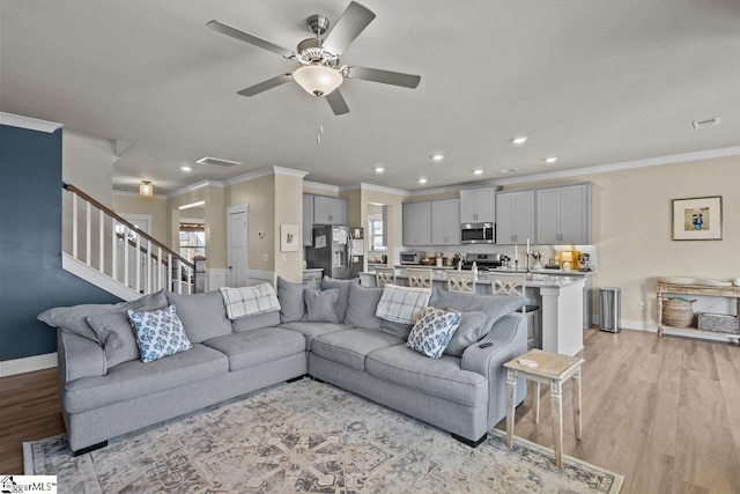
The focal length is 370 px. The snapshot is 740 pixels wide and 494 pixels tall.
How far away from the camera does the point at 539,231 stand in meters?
6.56

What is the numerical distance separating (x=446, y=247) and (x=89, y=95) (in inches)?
262

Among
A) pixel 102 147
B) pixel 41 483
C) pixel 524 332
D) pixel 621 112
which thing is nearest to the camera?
pixel 41 483

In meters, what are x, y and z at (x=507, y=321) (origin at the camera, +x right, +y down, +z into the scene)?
(1.11, 0.60, 2.97)

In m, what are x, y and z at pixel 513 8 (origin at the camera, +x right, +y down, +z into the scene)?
(0.81, -1.34, 2.06)

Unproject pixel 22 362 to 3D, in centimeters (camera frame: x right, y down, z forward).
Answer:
(-367, 122, 388)

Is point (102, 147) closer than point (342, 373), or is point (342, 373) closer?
point (342, 373)

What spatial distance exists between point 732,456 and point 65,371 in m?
4.34

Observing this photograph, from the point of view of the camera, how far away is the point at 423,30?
7.45 feet

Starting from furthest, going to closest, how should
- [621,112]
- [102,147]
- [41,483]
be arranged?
1. [102,147]
2. [621,112]
3. [41,483]

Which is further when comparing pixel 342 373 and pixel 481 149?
pixel 481 149

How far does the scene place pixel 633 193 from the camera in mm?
5785

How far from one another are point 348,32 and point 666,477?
3057mm

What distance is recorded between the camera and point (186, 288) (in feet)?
18.9

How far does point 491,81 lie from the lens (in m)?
2.96

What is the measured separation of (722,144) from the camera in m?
4.78

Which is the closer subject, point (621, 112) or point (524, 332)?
point (524, 332)

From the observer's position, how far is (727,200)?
5070 mm

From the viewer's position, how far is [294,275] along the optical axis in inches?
250

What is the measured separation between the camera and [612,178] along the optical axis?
235 inches

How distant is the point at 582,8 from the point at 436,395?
8.31ft

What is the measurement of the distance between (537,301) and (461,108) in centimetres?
259

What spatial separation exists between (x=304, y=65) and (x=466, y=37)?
1046mm
